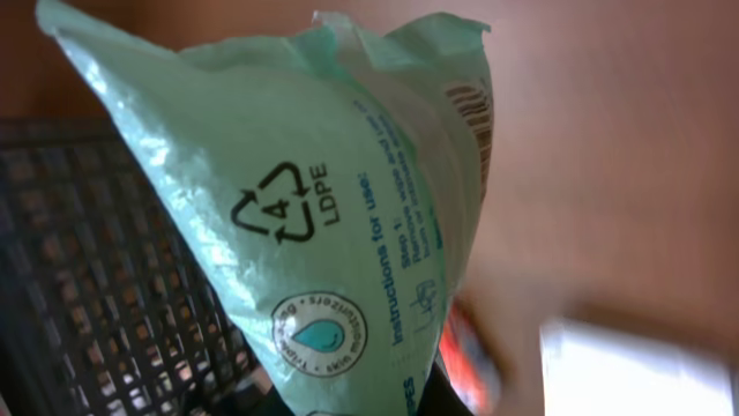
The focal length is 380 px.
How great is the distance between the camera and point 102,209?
13.09 inches

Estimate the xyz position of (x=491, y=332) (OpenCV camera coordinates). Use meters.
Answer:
(0.088, 0.089, 0.264)

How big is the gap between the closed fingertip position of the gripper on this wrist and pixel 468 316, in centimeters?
20.0

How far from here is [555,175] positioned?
0.657 ft

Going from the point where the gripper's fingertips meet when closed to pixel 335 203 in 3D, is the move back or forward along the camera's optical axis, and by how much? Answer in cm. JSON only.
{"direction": "back", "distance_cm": 3.7}

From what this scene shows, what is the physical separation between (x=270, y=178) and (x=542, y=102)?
0.18 metres

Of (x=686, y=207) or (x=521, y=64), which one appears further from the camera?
(x=521, y=64)

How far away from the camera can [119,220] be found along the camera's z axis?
34.2 centimetres

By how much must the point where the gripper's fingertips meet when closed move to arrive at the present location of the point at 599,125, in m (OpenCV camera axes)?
(0.113, -0.074, 0.084)

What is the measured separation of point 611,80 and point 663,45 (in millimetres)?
22

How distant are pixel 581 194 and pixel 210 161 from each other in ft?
0.64

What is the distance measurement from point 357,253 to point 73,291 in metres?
0.37

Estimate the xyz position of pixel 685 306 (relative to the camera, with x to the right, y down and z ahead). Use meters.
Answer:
(0.151, 0.047, 0.175)

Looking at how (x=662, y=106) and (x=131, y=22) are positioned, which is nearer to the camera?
(x=662, y=106)

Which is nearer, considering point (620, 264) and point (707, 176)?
point (707, 176)

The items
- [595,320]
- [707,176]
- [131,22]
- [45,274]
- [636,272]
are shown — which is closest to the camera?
[707,176]

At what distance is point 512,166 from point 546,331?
10.6 centimetres

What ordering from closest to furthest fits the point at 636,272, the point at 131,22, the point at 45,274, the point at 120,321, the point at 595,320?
the point at 636,272 → the point at 595,320 → the point at 45,274 → the point at 120,321 → the point at 131,22

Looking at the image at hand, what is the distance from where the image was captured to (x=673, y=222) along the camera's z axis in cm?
16.9

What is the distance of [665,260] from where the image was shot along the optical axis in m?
0.17

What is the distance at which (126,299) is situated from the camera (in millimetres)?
349

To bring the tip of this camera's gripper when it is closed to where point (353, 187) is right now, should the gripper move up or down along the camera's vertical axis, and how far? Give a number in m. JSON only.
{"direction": "up", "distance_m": 0.038}

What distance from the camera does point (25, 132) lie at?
11.78 inches

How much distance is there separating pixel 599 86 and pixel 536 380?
15.8 cm

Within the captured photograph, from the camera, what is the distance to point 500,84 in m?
0.21

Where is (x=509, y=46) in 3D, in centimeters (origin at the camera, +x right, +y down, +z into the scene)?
(7.6, -8.5, 19.8)

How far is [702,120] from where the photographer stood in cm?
15.2
